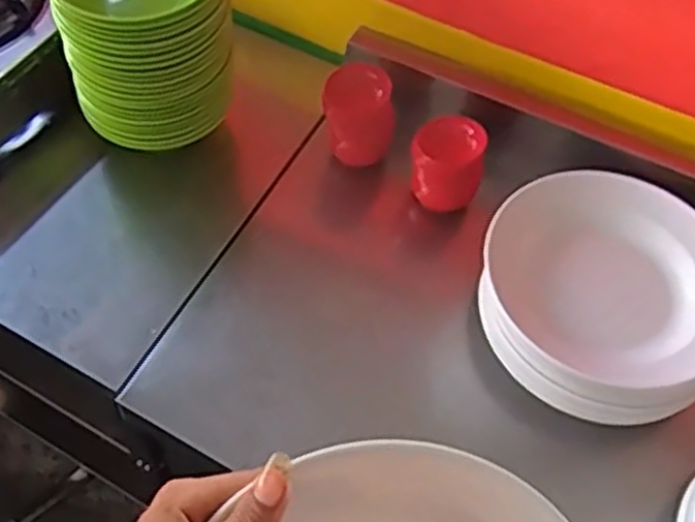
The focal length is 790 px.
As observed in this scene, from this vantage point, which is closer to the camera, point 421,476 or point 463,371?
point 421,476

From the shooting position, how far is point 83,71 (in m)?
0.81

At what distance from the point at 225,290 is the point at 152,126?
19.7 centimetres

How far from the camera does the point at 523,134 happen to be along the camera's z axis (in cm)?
100.0

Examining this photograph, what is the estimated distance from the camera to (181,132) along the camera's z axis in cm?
86.4

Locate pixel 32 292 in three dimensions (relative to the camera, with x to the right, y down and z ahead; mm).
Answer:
(-344, 34, 828)

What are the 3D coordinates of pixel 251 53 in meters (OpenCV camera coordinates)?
(-0.133, -0.282, 1.072)

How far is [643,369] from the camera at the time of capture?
73.4cm

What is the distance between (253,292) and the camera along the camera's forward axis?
2.844 feet

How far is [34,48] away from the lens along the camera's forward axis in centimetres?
87.6

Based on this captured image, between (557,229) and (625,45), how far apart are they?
0.761 ft

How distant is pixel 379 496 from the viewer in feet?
1.29

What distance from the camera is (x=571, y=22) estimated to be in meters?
0.88

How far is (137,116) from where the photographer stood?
2.732ft

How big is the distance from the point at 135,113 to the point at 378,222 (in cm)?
34.8

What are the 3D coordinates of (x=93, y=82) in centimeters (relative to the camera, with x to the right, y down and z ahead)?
(-26.9, -18.9, 81.3)

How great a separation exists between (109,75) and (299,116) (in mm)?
436

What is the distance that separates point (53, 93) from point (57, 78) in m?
0.02
